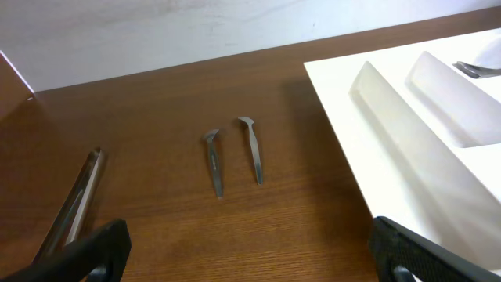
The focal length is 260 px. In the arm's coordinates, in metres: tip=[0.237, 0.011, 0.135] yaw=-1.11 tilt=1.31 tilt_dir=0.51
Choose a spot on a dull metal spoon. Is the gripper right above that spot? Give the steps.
Dull metal spoon: at (209, 135)
Where the gripper would land: below the picture
Gap right in the picture ≈ -0.087 m
Gap up in the picture ≈ 0.239 m
Picture right, in the arm's axes = (cos(yaw), sin(yaw)) = (cos(-1.11), sin(-1.11)) = (0.445, -0.896)
Picture up, in the arm's axes = (-sin(yaw), cos(yaw)) = (0.896, 0.445)
Move = gap right × picture right + gap up × picture up = -0.087 × (0.445, -0.896) + 0.239 × (0.896, 0.445) = (0.175, 0.184) m
Goal = tip + move = (0.237, 0.011) + (0.175, 0.184) = (0.412, 0.195) m
Distance to move = √(0.175² + 0.184²) = 0.254 m
Lined up (within 0.02 m)? 0.254 ≥ 0.02, so no
